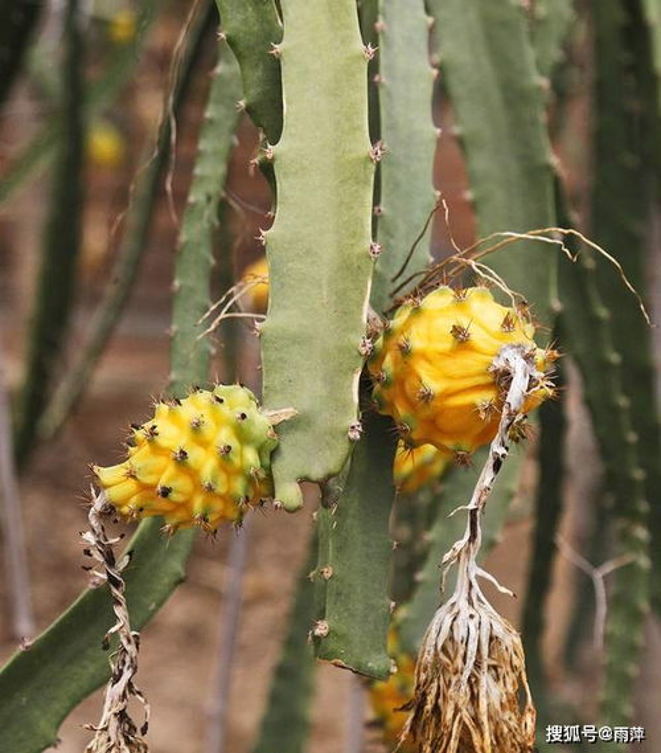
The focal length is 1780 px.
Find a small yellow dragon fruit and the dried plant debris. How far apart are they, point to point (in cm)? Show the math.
Small yellow dragon fruit: at (452, 368), depth: about 86.0 cm
Dried plant debris: at (472, 627), depth: about 83.0 cm
Difference across the image: about 12.1 cm
Depth difference = 86.0 - 83.0 = 3.0 cm
Straight-line distance = sqrt(difference across the image^2 + depth difference^2) = sqrt(12.1^2 + 3.0^2) = 12.5 cm
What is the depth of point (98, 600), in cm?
102.0
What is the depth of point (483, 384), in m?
0.86
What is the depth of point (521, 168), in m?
1.12
